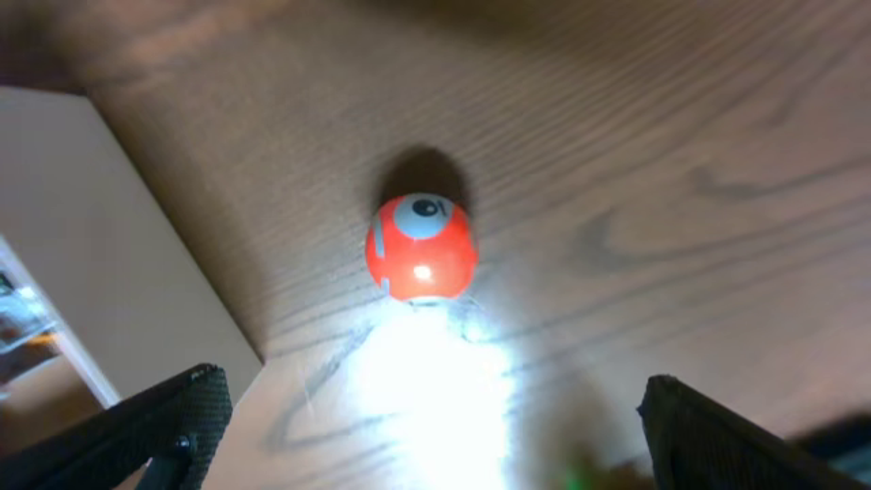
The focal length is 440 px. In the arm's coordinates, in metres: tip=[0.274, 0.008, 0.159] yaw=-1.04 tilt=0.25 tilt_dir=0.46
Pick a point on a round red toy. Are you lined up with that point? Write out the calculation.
Round red toy: at (422, 253)
Where the gripper would land: (428, 272)
Gap right in the picture: about -0.002 m
Gap up in the picture: about 0.010 m
Picture right, in the arm's axes = (cos(yaw), sin(yaw)) = (cos(-1.04), sin(-1.04)) = (0.506, -0.862)
Picture up, in the arm's axes = (-sin(yaw), cos(yaw)) = (0.862, 0.506)
Move = gap right * picture right + gap up * picture up = -0.002 * (0.506, -0.862) + 0.010 * (0.862, 0.506) = (0.008, 0.007) m
New position = tip + move = (0.274, 0.008) + (0.008, 0.007) = (0.282, 0.015) m
Length of the move = sqrt(0.008^2 + 0.007^2) = 0.011 m
Lined up (within 0.02 m)? 0.011 < 0.02, so yes
